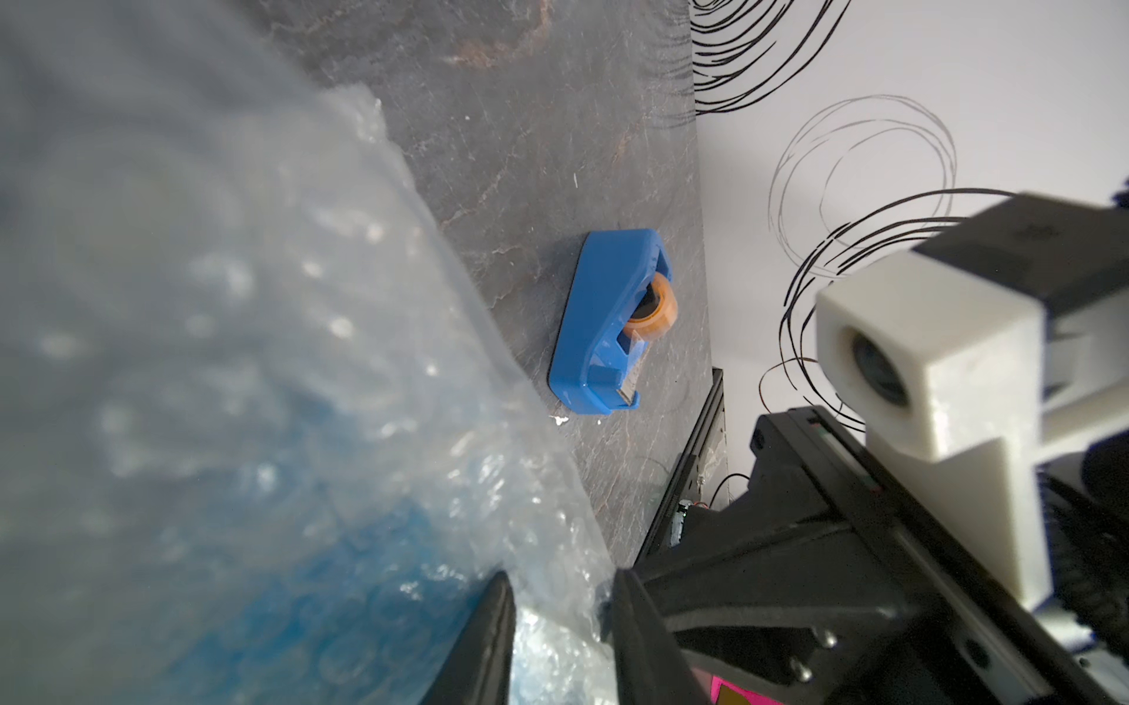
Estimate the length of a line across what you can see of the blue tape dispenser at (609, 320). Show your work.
Real size ≈ 6.7 cm
Endpoints: (565, 308), (663, 335)
Apparent size = sqrt((663 - 565)^2 + (335 - 308)^2) = 102 px
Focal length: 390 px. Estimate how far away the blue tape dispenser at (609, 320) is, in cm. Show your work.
Distance from the camera = focal length * real size / apparent size = 390 * 6.7 / 102 = 25.6 cm
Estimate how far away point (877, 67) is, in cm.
44.9
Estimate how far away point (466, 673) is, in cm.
6.3
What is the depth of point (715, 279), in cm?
61.3
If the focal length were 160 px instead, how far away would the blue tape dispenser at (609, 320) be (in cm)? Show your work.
Distance from the camera = focal length * real size / apparent size = 160 * 6.7 / 102 = 10.5 cm
